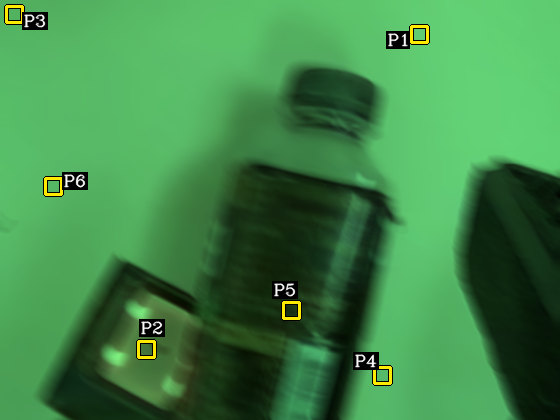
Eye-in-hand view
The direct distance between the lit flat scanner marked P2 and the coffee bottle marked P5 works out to 9.3 cm.
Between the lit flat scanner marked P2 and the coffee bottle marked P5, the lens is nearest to the coffee bottle.
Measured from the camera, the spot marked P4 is 31.2 cm away.
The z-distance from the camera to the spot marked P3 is 32.3 cm.
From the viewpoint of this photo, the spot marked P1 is 32.8 cm away.
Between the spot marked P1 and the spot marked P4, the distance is 16.0 cm.
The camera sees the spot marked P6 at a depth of 31.5 cm.
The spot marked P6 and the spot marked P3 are 8.8 cm apart.
